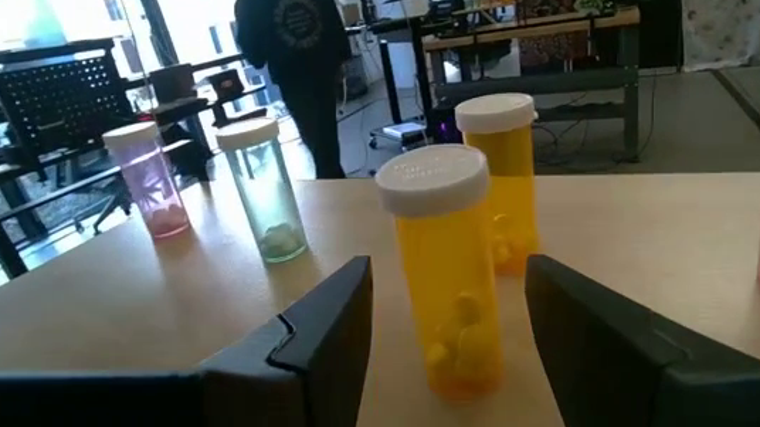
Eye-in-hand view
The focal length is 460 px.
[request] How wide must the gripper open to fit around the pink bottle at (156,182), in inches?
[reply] Roughly 0.9 in
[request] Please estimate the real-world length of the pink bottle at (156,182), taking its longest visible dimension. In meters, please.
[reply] Roughly 0.066 m
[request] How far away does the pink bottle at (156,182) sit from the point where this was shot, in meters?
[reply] Roughly 0.254 m
